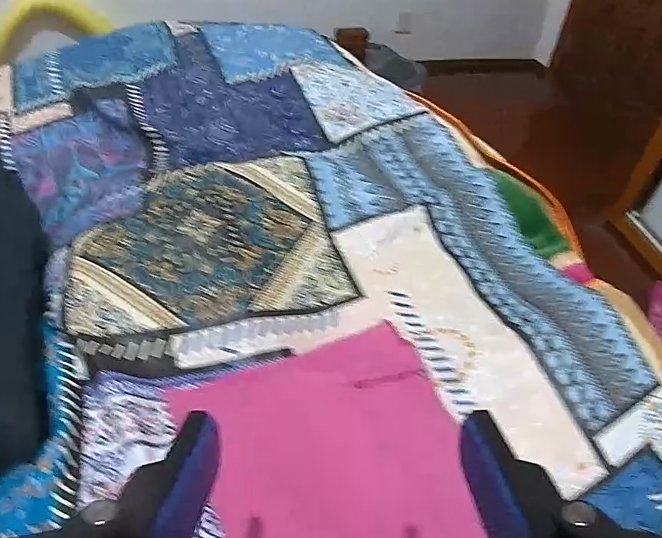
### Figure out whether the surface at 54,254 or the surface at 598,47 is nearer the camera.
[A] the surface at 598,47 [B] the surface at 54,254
B

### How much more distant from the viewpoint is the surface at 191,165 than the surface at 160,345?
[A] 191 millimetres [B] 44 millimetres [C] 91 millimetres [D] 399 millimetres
A

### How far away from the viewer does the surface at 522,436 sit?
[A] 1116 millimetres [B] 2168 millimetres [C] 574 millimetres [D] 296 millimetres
D

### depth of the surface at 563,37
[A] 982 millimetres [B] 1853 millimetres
B

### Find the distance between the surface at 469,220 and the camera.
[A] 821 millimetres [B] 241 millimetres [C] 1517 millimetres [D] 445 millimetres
D

